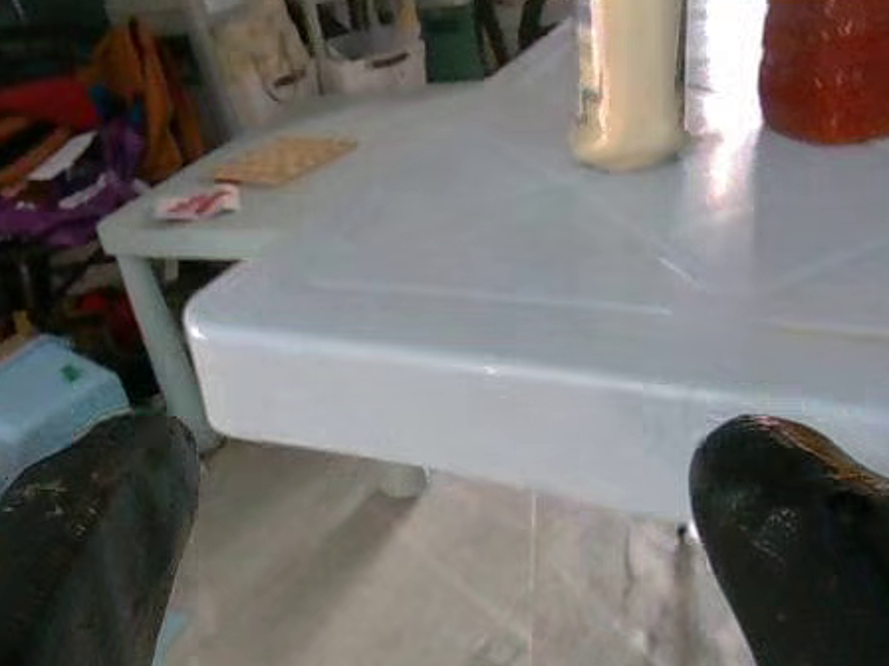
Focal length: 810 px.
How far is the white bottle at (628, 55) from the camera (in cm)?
29.7
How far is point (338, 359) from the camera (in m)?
0.246
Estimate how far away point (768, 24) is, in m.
0.322
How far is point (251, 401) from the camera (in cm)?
27.2
